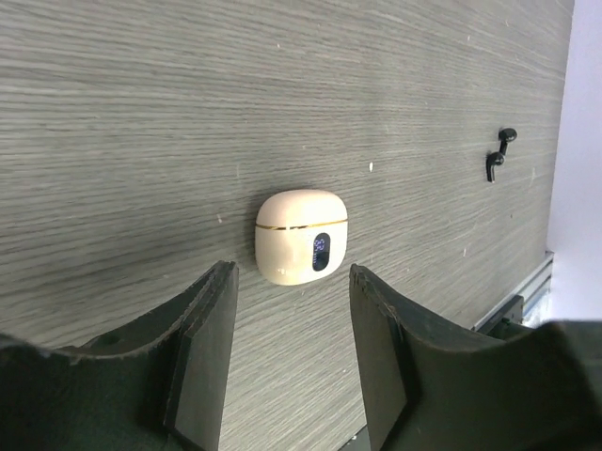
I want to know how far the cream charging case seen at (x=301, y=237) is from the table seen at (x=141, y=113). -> 8.1 cm.
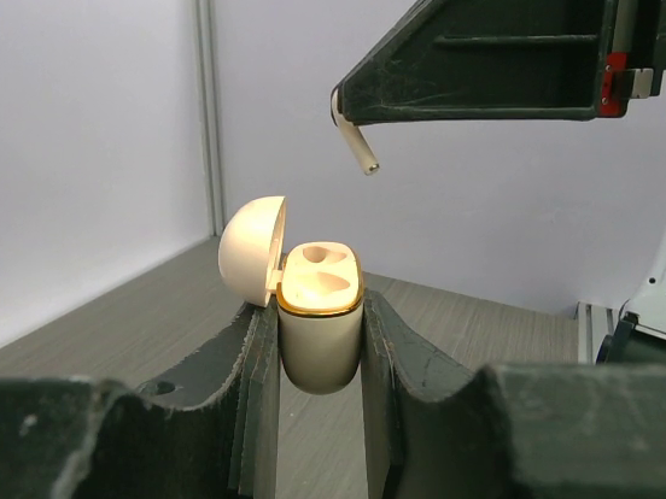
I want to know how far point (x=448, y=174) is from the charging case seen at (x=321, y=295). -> 71.4 cm.
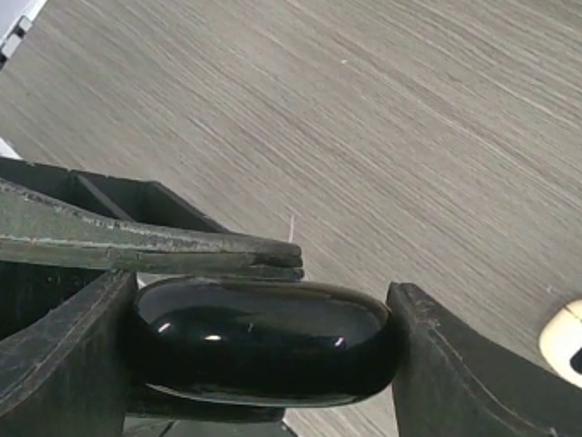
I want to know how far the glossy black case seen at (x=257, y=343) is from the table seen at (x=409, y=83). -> 36.1 cm.
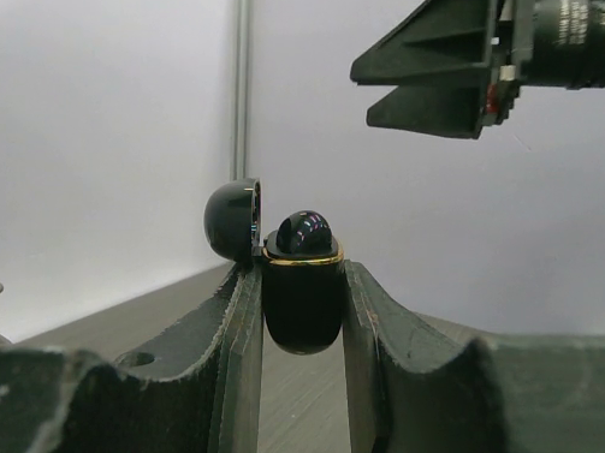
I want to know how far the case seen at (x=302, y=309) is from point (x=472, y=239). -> 74.9 cm.
